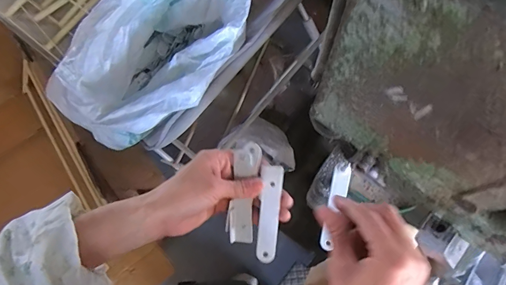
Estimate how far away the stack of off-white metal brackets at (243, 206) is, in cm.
38.5
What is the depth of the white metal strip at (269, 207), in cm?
37.6
